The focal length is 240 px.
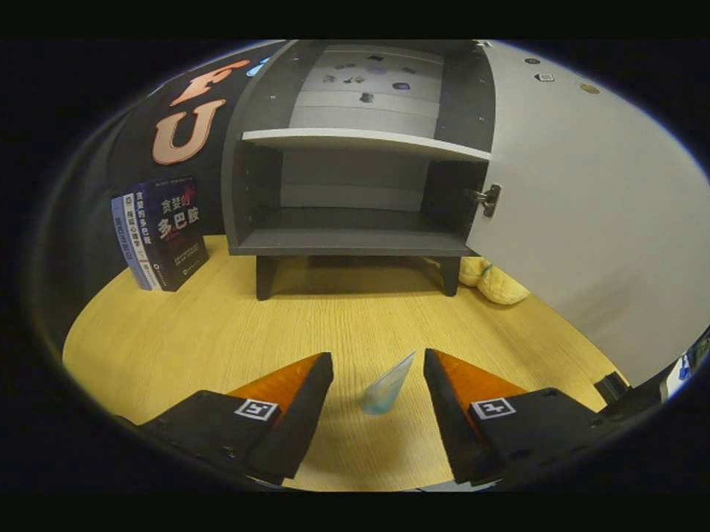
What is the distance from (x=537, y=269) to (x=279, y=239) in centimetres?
42.8

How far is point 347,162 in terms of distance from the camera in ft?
2.083

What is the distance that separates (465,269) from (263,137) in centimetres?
48.6

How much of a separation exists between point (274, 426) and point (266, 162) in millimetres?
532

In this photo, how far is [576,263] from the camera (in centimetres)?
20.2

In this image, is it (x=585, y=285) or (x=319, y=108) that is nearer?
(x=585, y=285)

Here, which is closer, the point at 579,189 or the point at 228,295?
the point at 579,189

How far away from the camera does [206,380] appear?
9.47 inches

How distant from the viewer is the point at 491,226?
370 millimetres

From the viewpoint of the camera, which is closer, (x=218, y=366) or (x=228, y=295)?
(x=218, y=366)

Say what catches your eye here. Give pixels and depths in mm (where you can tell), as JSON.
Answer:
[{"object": "small cabinet", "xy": [353, 185], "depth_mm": 685}, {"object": "pale-blue translucent wedge", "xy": [386, 389]}, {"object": "wooden table", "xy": [197, 340], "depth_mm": 304}, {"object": "grey cabinet", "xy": [353, 240]}]

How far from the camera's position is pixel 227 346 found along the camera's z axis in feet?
0.993

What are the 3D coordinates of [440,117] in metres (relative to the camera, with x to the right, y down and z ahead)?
(0.212, -0.465, 0.504)

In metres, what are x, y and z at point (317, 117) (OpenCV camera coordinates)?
(-0.106, -0.428, 0.499)

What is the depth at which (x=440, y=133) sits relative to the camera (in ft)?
1.699

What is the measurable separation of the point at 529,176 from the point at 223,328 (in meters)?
0.536

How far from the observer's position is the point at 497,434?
0.156 ft

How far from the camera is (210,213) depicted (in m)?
0.735
